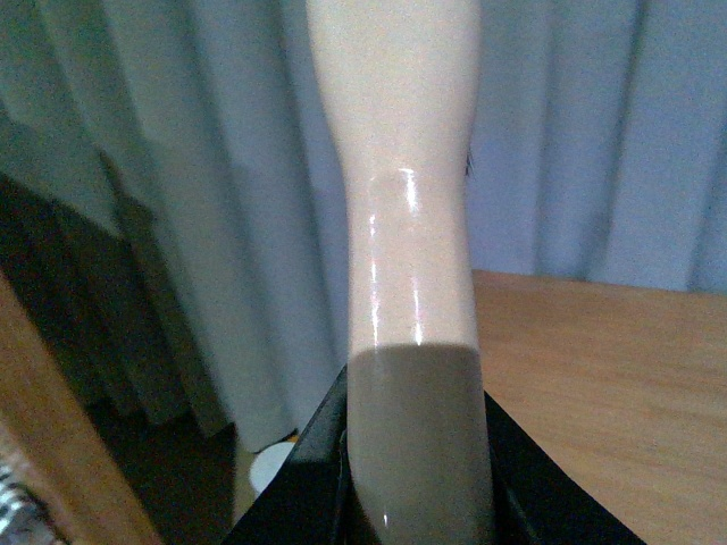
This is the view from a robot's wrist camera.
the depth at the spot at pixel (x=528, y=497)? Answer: 6.3 cm.
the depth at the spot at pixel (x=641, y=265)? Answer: 58.3 cm.
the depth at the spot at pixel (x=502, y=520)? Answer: 6.8 cm.
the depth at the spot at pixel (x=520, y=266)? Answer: 65.8 cm.
